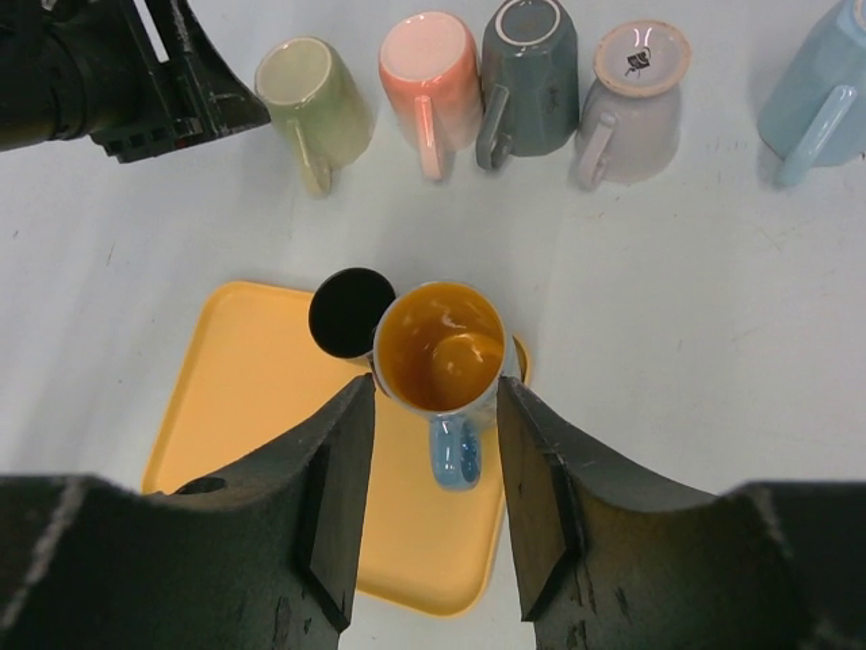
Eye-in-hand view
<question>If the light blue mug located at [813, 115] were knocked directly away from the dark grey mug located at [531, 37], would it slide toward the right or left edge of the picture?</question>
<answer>right</answer>
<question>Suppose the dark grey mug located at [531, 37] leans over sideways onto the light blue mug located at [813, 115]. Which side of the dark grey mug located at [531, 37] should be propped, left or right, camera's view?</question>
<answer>right</answer>
